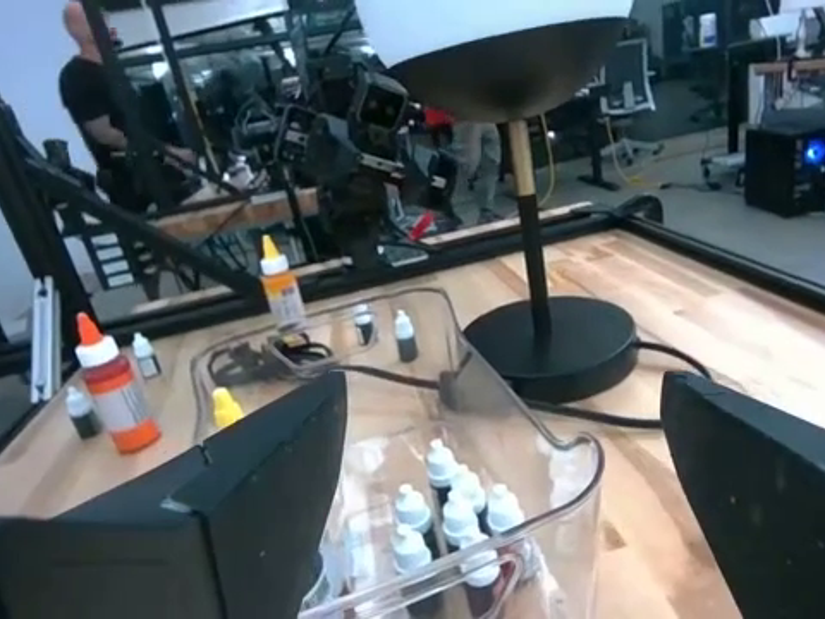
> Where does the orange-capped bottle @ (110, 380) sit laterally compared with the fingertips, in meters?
0.295 meters left.
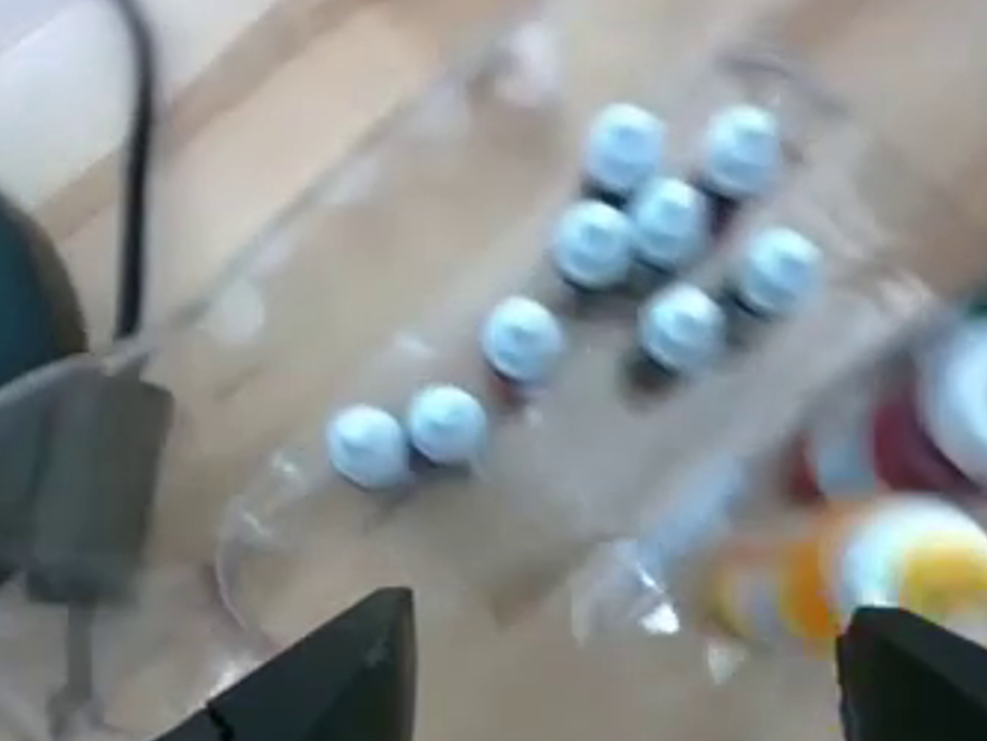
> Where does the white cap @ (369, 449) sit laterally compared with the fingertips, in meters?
0.055 meters left.
